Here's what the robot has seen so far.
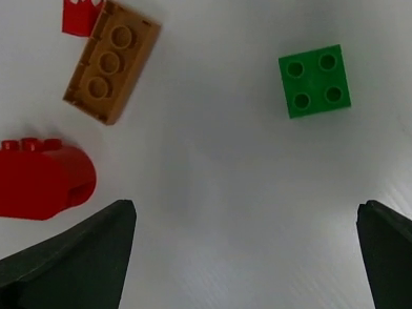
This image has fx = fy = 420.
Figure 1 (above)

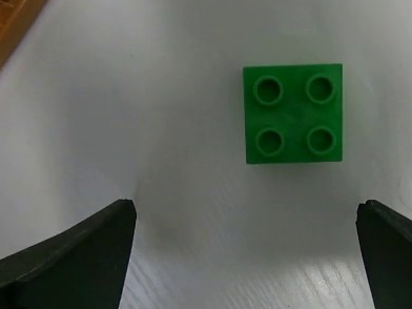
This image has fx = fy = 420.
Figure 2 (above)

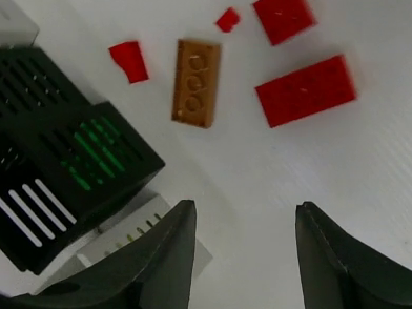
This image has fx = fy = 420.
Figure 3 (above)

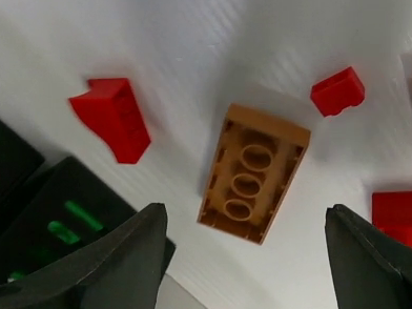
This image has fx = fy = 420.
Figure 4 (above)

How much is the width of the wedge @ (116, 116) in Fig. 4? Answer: 2.0 centimetres.
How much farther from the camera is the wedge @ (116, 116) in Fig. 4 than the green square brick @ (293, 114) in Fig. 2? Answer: 2.5 centimetres.
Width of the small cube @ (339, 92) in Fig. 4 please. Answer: 1.2 centimetres.
